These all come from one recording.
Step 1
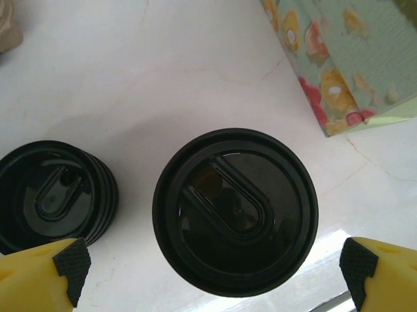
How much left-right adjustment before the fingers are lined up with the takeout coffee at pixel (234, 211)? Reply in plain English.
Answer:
I'd say 1.1 centimeters to the right.
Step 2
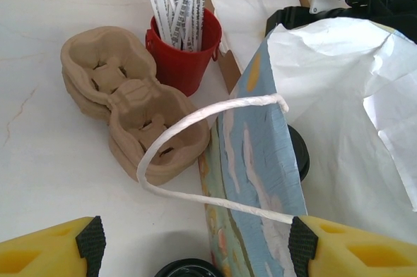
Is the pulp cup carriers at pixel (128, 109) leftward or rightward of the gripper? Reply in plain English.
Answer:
Easy: left.
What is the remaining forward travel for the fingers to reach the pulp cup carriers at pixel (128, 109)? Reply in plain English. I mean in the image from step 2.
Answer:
Approximately 23.8 centimeters.
